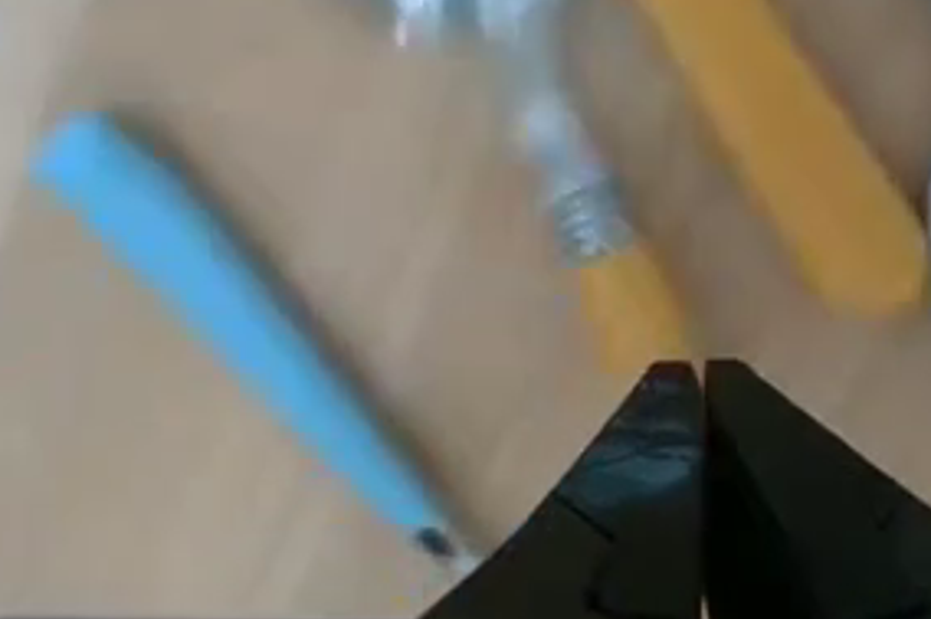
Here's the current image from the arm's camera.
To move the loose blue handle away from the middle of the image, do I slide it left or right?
Left
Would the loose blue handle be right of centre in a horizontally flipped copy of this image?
Yes
